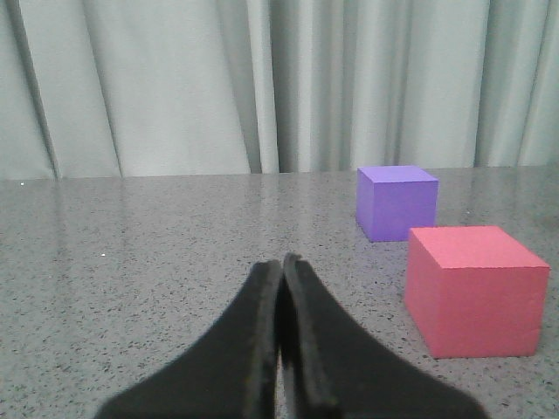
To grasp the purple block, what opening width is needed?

roughly 0.081 m

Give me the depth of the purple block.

roughly 0.397 m

